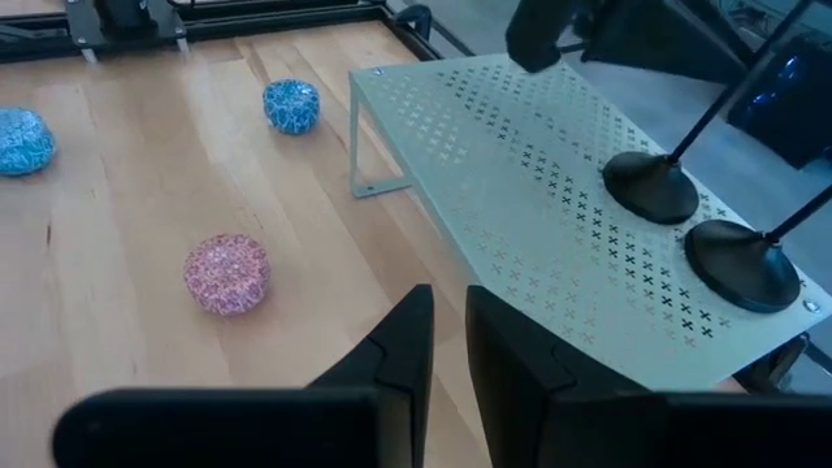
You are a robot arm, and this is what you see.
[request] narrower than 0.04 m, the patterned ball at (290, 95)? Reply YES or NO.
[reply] NO.
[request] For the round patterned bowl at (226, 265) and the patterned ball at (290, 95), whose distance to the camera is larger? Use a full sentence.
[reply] Of the two, the round patterned bowl at (226, 265) and the patterned ball at (290, 95), the farther is the patterned ball.
